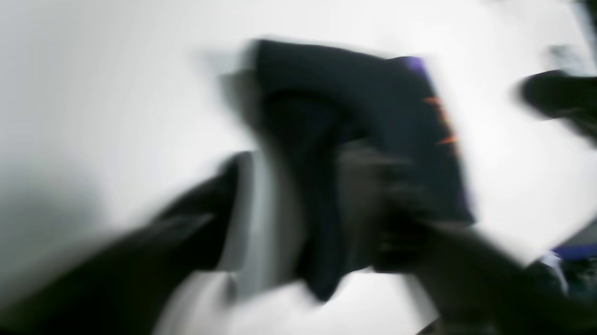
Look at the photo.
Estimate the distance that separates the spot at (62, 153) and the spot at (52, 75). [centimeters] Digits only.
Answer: 5
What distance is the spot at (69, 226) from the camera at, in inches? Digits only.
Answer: 6
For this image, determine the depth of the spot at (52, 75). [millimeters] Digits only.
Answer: 167
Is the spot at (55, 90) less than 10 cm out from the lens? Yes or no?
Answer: no
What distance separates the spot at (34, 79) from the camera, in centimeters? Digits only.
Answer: 16
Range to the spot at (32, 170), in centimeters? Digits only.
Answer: 15
